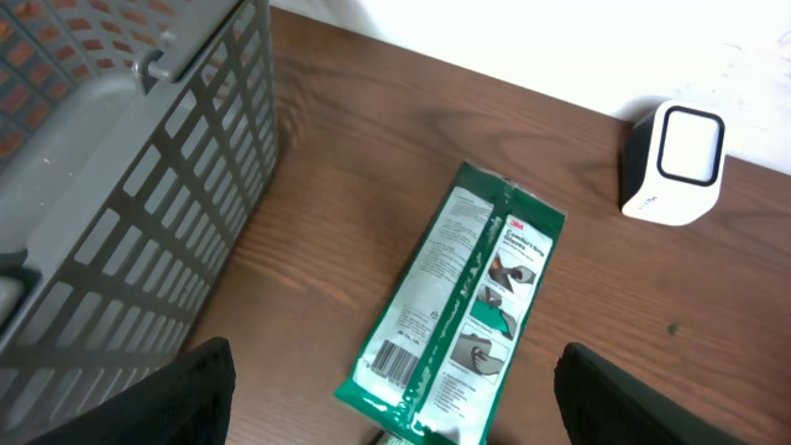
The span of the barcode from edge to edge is 0.035m.
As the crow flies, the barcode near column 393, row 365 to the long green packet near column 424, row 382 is 0.032m.
